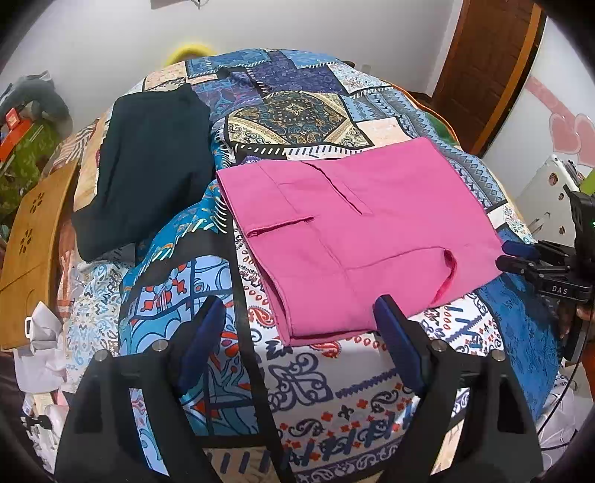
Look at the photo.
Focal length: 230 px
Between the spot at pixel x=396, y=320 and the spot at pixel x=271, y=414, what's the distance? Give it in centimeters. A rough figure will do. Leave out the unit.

7

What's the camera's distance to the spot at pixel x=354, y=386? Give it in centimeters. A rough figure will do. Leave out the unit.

9

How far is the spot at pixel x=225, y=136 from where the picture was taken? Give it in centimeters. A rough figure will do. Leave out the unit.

29

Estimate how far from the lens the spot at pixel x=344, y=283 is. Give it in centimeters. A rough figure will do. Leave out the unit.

13

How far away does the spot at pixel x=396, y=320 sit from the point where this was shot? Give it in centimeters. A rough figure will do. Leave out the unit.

9

